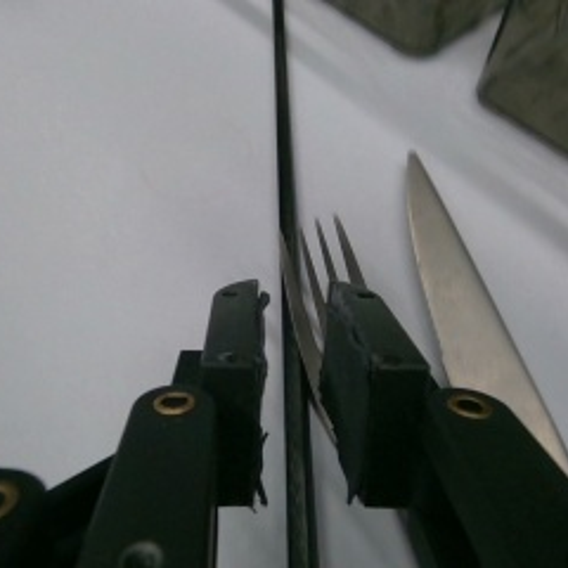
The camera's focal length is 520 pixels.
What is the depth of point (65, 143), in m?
0.190
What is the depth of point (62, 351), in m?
0.148
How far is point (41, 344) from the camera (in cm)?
14.9
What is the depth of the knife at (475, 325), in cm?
14.7
